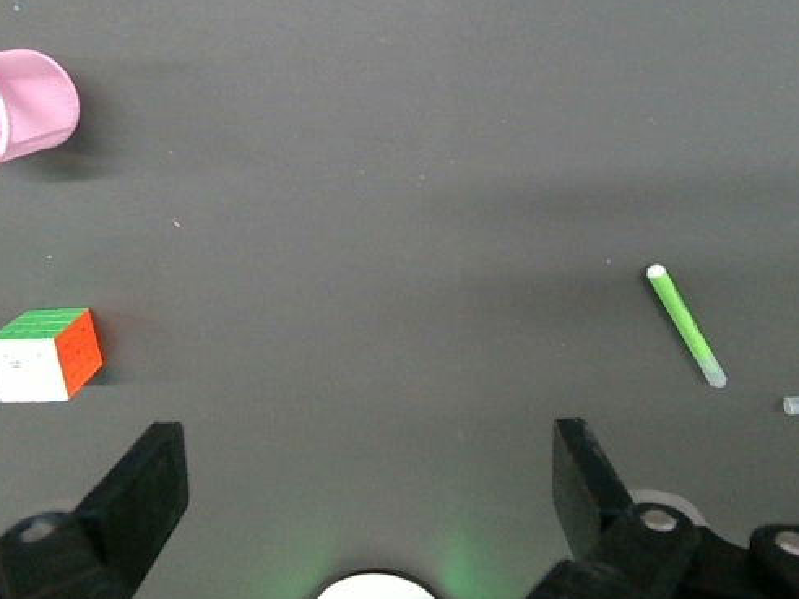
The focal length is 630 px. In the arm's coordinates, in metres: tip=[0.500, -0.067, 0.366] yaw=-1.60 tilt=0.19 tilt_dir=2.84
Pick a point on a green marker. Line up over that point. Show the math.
Green marker: pixel (660, 280)
Where the gripper would land: (420, 178)
Offset right in the image ≈ 0.201 m
Offset up in the image ≈ -0.088 m
Image right, in the arm's axes = (cos(yaw), sin(yaw)) = (cos(-1.60), sin(-1.60)) = (-0.029, -1.000)
Image up, in the arm's axes = (-sin(yaw), cos(yaw)) = (1.000, -0.029)
Move = offset right × image right + offset up × image up = 0.201 × (-0.029, -1.000) + (-0.088) × (1.000, -0.029) = (-0.094, -0.198) m
New position = tip + move = (0.500, -0.067) + (-0.094, -0.198) = (0.406, -0.265) m
Distance to move = √((-0.094)² + (-0.198)²) = 0.219 m
Already lined up (within 0.02 m)? 0.219 ≥ 0.02, so no
